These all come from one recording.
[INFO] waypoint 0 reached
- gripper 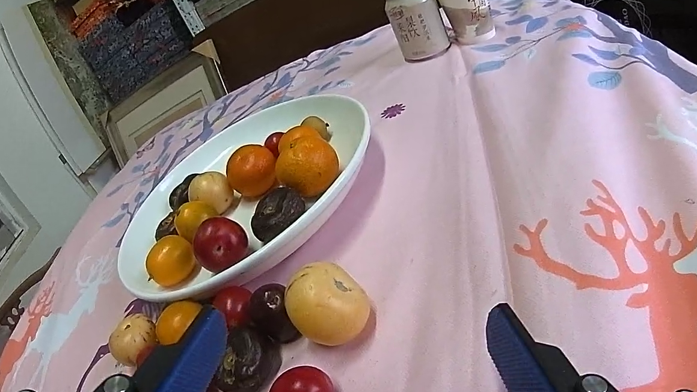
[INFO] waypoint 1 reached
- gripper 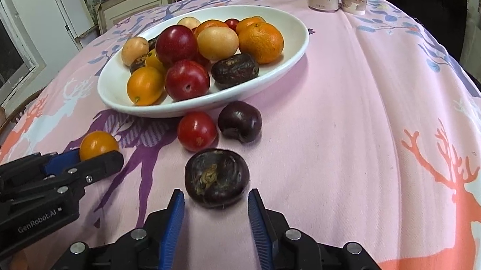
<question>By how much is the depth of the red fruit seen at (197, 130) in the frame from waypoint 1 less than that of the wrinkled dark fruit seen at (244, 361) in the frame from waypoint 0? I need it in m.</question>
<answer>0.025 meters.</answer>
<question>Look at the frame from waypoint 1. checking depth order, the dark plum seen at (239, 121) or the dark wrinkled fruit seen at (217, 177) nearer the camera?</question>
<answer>The dark wrinkled fruit.</answer>
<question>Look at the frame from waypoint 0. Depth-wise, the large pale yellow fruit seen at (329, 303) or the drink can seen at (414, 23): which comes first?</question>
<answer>The large pale yellow fruit.</answer>
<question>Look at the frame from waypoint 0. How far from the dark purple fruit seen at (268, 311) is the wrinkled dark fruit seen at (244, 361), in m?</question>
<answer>0.031 meters.</answer>
